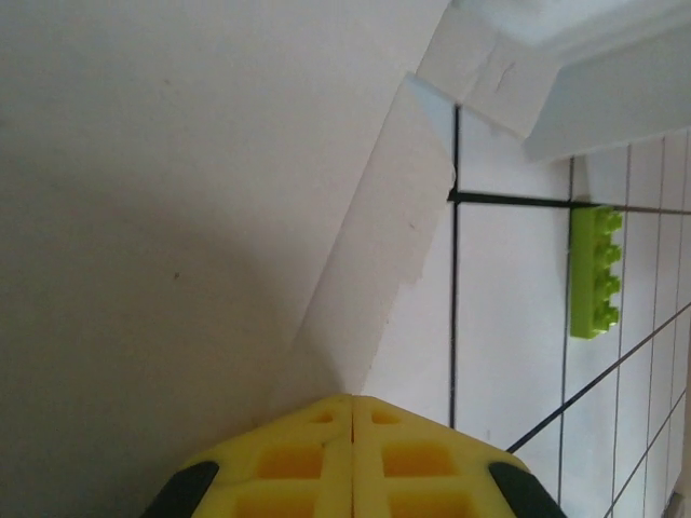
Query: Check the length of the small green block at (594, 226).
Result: 6.3cm or so.
